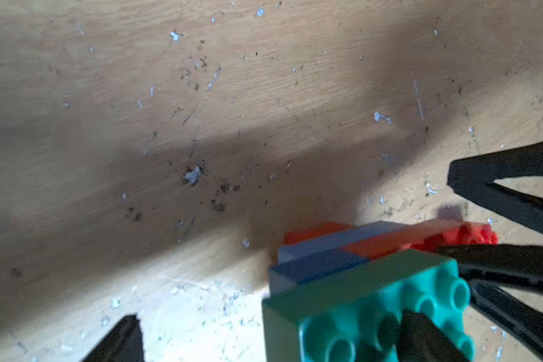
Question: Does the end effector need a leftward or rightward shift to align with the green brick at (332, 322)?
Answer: Right

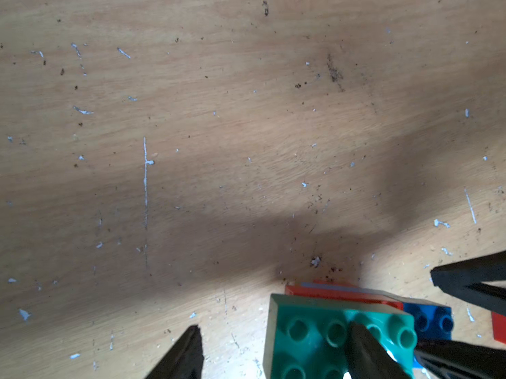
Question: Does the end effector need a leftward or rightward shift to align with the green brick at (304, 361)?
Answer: Right

